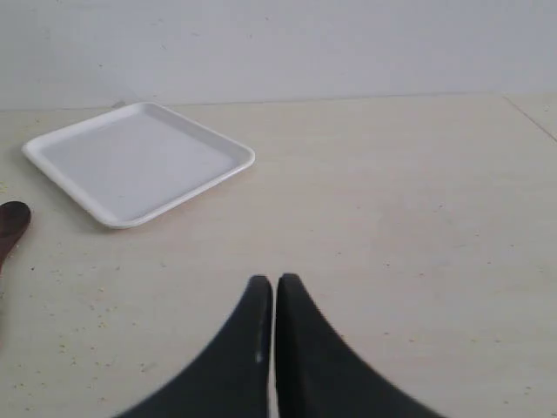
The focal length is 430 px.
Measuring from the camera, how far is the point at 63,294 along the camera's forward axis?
14.07 inches

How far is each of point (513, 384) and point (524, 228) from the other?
177mm

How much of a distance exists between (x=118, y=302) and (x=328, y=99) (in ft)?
1.488

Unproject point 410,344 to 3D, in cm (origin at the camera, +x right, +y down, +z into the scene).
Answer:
(9.7, 11.1, 31.1)

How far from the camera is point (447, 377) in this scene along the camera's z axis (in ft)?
0.950

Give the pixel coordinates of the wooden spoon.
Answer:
(11,225)

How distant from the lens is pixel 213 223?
429 millimetres

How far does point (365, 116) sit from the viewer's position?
62.6 centimetres

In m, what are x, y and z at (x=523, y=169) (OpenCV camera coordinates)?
(0.285, -0.024, 0.500)

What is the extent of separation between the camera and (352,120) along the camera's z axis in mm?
614

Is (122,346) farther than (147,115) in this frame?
No

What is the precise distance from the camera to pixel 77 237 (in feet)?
1.366

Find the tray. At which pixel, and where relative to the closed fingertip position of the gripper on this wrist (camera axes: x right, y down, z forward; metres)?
[139,160], offset (-0.168, -0.069, 0.411)

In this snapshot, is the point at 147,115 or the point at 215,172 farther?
the point at 147,115

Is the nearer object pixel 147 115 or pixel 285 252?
pixel 285 252

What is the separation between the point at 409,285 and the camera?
357mm

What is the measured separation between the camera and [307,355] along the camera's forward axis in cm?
7.8

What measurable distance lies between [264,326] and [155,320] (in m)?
0.271

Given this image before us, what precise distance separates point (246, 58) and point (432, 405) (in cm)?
51.2
